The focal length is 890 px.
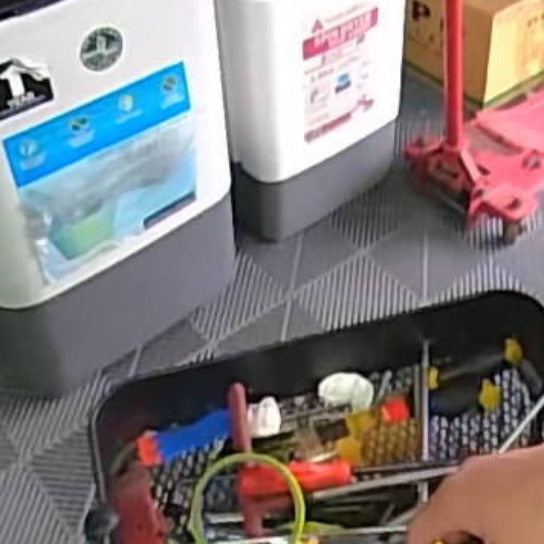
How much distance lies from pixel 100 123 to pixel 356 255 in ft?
2.541

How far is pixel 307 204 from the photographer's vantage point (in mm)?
1919

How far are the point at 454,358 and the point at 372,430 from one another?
0.123 m

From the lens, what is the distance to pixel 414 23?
2139 millimetres

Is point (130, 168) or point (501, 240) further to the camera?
point (501, 240)

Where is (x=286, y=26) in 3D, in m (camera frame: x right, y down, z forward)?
(0.026, -0.443, 1.556)

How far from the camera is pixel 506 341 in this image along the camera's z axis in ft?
2.817

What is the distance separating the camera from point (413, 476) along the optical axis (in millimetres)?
770

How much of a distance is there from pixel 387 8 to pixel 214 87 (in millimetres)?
424

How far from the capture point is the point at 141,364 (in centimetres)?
172.3

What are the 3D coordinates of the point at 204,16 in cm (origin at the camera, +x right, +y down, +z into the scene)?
(-11.1, -41.5, 140.0)

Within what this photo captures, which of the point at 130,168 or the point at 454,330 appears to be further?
the point at 130,168

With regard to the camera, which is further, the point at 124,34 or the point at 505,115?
the point at 505,115

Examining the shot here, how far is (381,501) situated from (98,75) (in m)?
0.775

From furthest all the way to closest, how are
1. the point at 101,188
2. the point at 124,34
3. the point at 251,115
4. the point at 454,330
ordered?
the point at 251,115
the point at 101,188
the point at 124,34
the point at 454,330

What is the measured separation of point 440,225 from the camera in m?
1.928

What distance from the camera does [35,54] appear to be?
118.8 centimetres

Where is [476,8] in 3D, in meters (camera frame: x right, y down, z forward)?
(0.490, -0.632, 2.041)

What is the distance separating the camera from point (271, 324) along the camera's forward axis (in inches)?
70.63

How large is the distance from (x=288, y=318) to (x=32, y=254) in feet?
1.928

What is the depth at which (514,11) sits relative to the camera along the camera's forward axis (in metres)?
2.040

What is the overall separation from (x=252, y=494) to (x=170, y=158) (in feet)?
2.716

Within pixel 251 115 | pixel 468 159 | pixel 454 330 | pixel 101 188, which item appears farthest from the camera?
pixel 468 159
